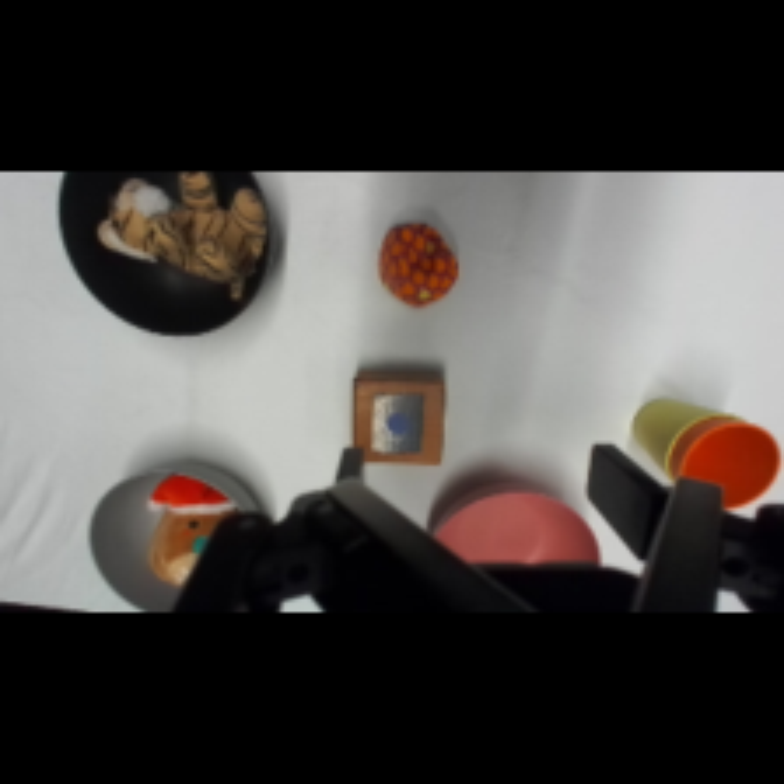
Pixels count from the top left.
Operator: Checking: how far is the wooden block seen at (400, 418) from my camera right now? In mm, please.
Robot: Approx. 413 mm
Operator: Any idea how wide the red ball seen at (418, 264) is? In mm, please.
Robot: Approx. 68 mm
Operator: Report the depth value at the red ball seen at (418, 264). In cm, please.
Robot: Approx. 36.7 cm
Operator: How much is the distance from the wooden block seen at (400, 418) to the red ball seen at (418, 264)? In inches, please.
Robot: Approx. 5.7 in
